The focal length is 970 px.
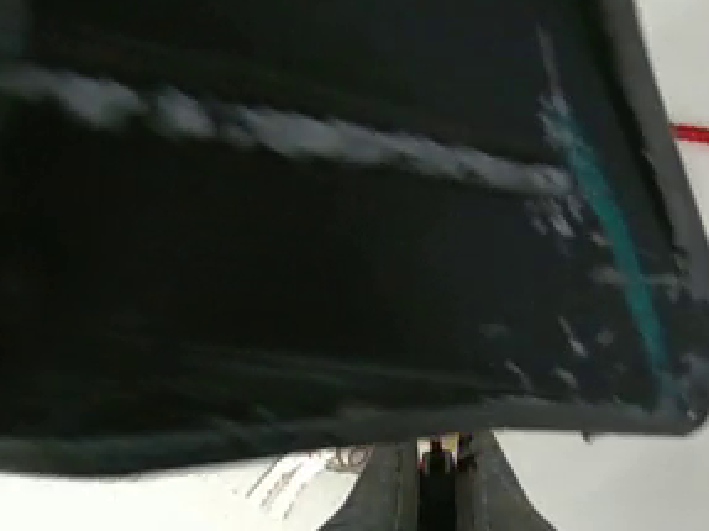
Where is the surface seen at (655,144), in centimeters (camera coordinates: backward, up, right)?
(-8.3, 1.1, 2.6)

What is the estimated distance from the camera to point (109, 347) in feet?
0.22

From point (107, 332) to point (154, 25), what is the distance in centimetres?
2.0

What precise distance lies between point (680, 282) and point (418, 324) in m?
0.03

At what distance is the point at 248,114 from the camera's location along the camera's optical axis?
0.221 feet

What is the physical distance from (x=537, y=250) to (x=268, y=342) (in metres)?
0.02

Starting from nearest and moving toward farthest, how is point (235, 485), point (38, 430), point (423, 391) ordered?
point (38, 430)
point (423, 391)
point (235, 485)

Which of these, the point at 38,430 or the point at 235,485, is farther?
the point at 235,485

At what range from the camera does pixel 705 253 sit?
0.295ft

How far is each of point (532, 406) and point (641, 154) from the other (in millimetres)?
25

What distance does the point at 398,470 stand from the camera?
121mm

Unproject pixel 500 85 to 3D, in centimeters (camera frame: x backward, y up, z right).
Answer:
(-7.5, 1.4, 1.1)

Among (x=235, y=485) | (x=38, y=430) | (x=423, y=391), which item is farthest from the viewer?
(x=235, y=485)

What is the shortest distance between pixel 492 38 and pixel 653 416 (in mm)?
43

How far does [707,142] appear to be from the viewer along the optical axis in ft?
1.08

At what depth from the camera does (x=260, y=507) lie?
31.7cm

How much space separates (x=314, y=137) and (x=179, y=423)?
22 mm

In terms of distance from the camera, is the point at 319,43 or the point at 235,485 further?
the point at 235,485

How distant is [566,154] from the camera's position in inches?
3.14

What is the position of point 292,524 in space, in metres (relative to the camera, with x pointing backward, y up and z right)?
(-0.315, -0.085, -0.020)

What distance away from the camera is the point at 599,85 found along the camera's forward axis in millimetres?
79

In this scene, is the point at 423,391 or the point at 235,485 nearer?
the point at 423,391

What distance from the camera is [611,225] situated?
0.08 meters
